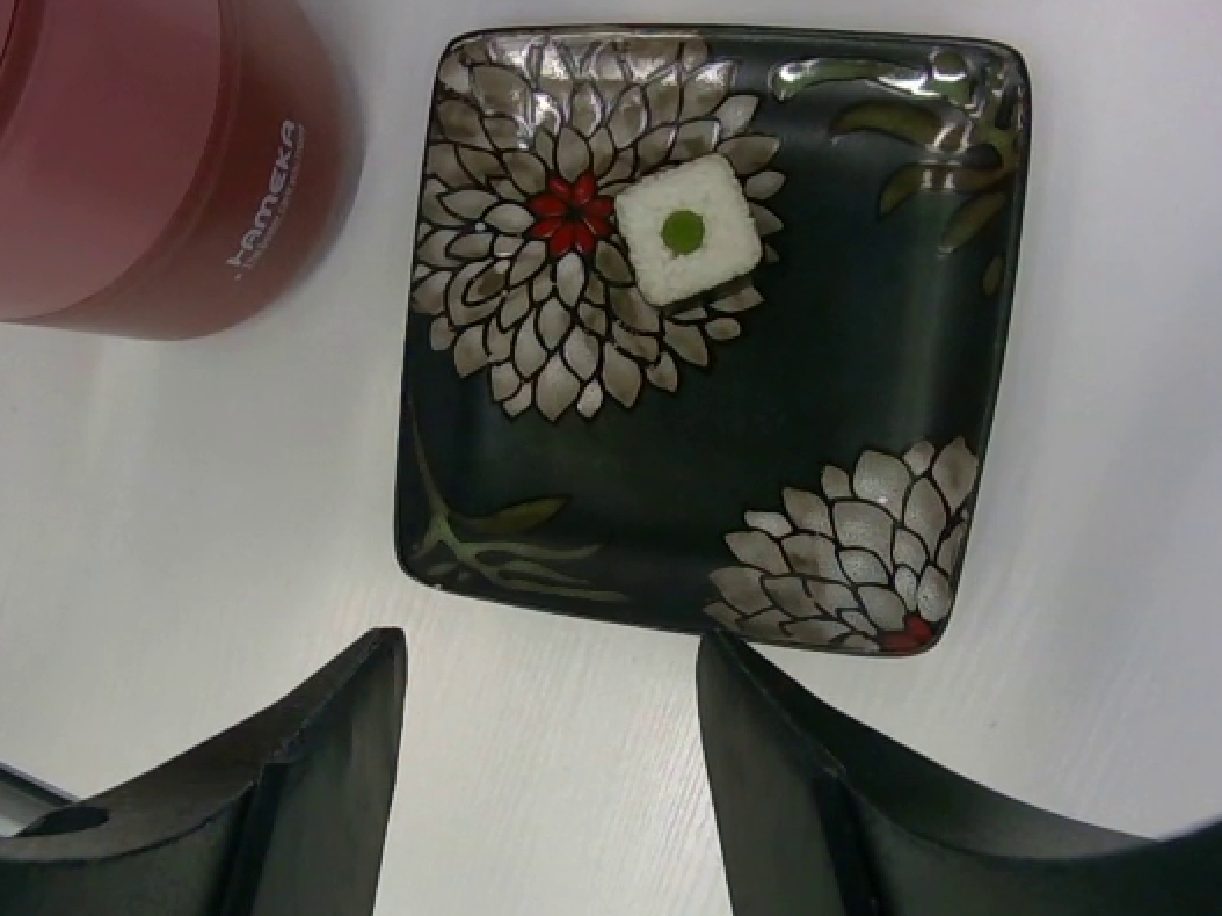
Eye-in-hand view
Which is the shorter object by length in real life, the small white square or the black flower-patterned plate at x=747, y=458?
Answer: the small white square
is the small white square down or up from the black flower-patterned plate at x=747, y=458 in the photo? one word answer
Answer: up
